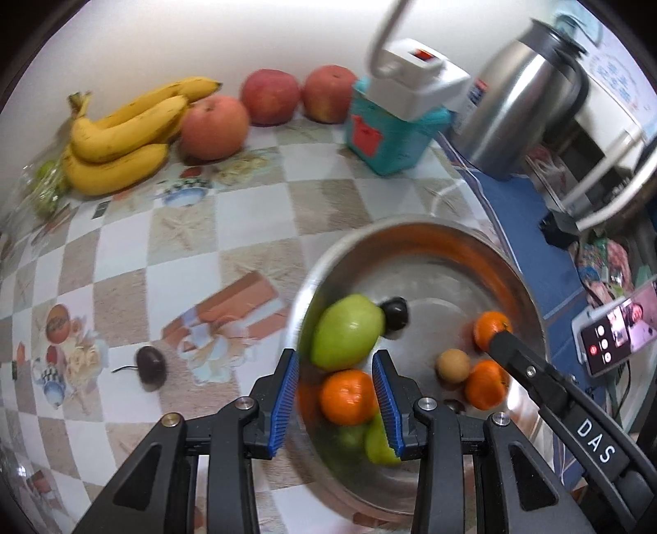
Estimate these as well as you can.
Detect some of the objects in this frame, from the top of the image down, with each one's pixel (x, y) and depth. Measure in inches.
- red apple: [327, 93]; 8.8 in
- red apple: [270, 97]; 8.3 in
- red apple: [215, 126]; 7.0 in
- yellow banana: [174, 129]; 7.8 in
- teal plastic container: [389, 144]; 8.0 in
- stainless steel bowl: [447, 275]; 8.3 in
- dark cherry: [395, 309]; 6.6 in
- green fruit: [346, 332]; 5.8 in
- dark cherry: [150, 364]; 5.2 in
- dark cherry: [456, 406]; 6.0 in
- green fruit: [350, 439]; 5.9 in
- green fruit: [378, 451]; 5.1 in

